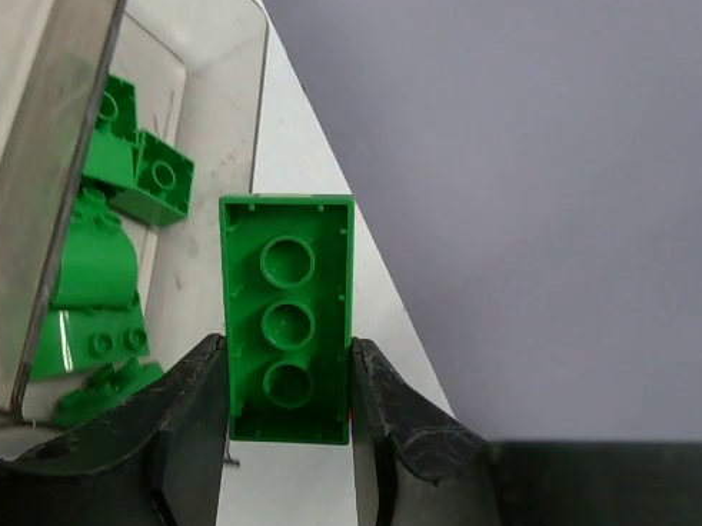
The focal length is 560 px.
3D dist the spot at pixel x=628, y=37 to the spot at pixel x=601, y=245:
153 mm
depth at the spot at pixel x=372, y=29:
450 mm
distance from camera to the spot at pixel x=601, y=245:
462 mm
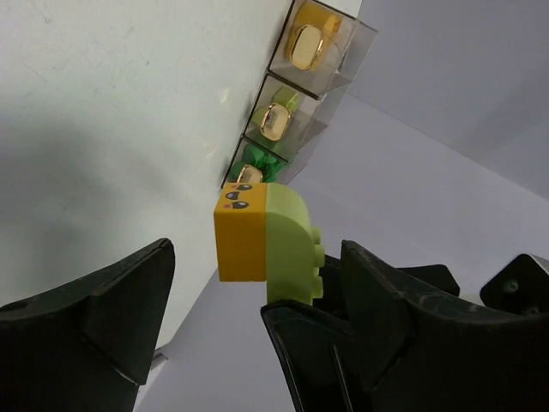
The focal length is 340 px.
3D dist the spot at pixel x=227, y=221 to the spot at pixel x=88, y=358:
62 mm
depth at the spot at pixel x=430, y=38:
569 mm
distance from camera to the spot at pixel x=496, y=381:
52 mm
